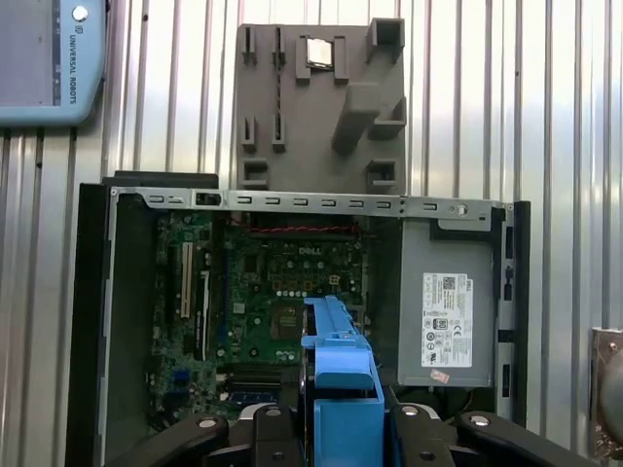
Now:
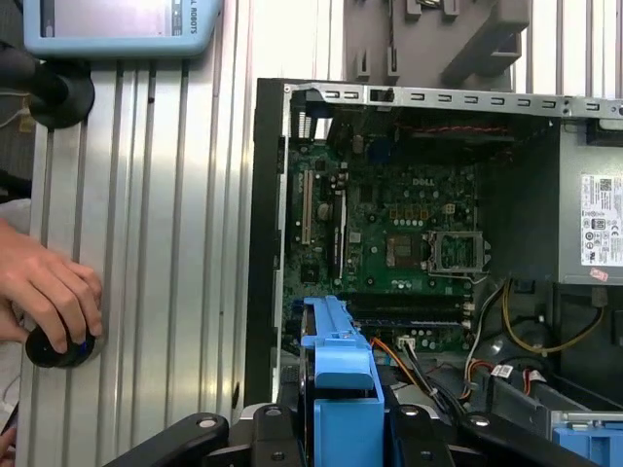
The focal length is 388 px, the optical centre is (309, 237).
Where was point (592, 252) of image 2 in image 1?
[433, 353]
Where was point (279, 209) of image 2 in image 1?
[104, 316]
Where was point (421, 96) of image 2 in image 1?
[249, 199]
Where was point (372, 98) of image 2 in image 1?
[198, 202]
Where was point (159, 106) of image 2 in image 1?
[46, 171]
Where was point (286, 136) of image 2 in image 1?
[112, 238]
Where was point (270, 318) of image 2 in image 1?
[90, 427]
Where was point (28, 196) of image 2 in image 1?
out of view
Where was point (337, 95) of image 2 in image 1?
[161, 200]
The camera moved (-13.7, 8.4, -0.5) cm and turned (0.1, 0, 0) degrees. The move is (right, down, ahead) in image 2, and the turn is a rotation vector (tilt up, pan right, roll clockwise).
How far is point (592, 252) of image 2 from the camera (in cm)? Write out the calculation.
Match in image 1: (433, 353)
Lens distortion: small
With the camera's turn undone = (433, 353) rotated by (-0.1, 0, 0) degrees = (433, 354)
Disparity in x = 433 - 592 = -159 px
Pixels from centre = 433 - 309 = 124 px
Depth = (focal length * move right - pixels from centre * move ahead) / disparity = (388 * (-13.7) - 124 * (-0.5)) / (-159) = (-5315.6 - (-62)) / (-159) = -5253.6 / (-159) = 33.0 cm
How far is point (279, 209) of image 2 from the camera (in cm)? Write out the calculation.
Match in image 1: (104, 316)
Lens distortion: small
With the camera's turn undone = (104, 316) rotated by (-0.1, 0, 0) degrees = (104, 317)
Disparity in x = 104 - 279 = -175 px
Pixels from centre = 104 - 309 = -205 px
Depth = (focal length * move right - pixels from centre * move ahead) / disparity = (388 * (-13.7) - (-205) * (-0.5)) / (-175) = (-5315.6 - 102.5) / (-175) = -5418.1 / (-175) = 31.0 cm
